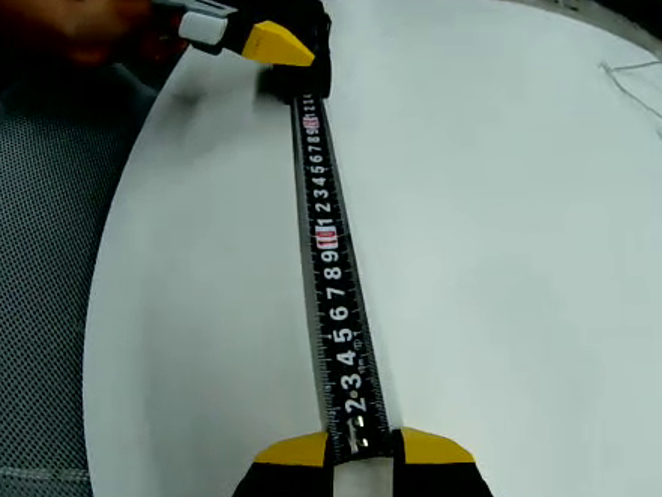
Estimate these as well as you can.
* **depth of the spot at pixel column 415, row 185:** 0.18 m
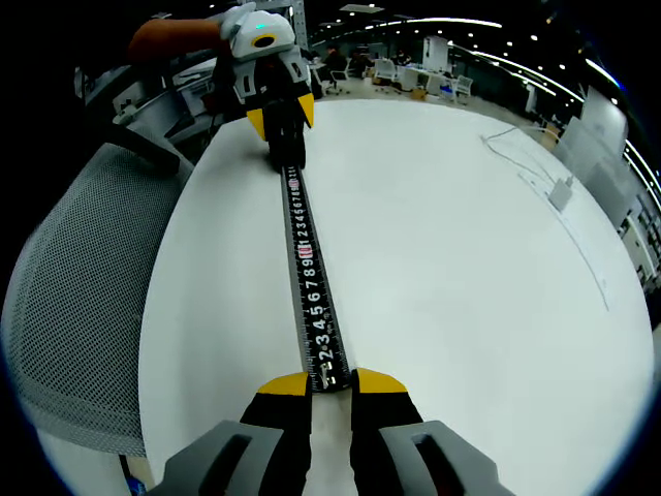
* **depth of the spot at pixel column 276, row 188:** 0.23 m
